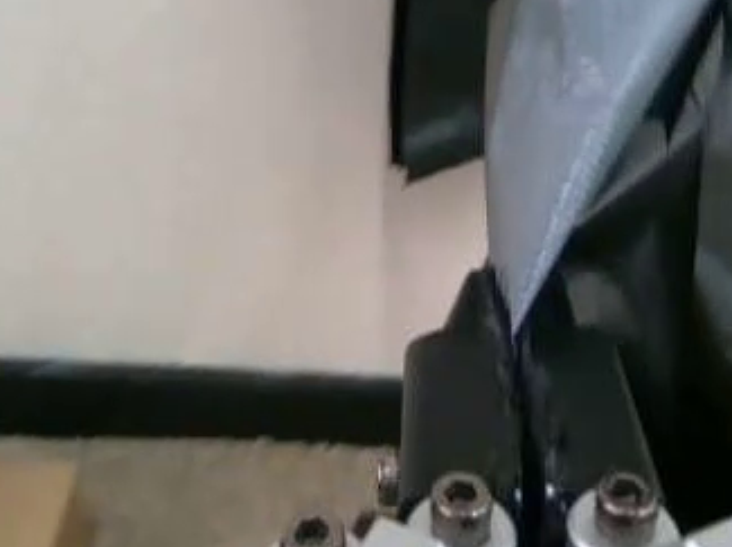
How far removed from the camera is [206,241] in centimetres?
50.6

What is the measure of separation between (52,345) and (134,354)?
2.16 inches

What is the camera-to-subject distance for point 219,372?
21.68 inches

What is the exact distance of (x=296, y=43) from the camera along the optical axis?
1.482 feet

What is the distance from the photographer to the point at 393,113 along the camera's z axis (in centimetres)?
40.7

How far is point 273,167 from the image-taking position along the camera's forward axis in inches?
19.10

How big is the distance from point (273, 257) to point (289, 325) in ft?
0.143

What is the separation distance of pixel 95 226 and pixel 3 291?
77mm

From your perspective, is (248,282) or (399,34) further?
(248,282)

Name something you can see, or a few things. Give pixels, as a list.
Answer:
- bag (606,16)

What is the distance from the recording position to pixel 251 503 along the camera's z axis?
0.535 meters

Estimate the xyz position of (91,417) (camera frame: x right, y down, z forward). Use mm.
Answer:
(-199, 80, 554)

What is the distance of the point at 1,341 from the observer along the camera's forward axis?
536 millimetres

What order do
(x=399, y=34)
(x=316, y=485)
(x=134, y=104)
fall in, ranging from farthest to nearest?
(x=316, y=485) → (x=134, y=104) → (x=399, y=34)

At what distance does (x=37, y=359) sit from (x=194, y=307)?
0.387ft

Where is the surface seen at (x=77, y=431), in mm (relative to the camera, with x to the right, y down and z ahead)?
(-210, 88, 557)

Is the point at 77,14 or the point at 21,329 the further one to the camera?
the point at 21,329

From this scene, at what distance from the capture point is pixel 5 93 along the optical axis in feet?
1.513
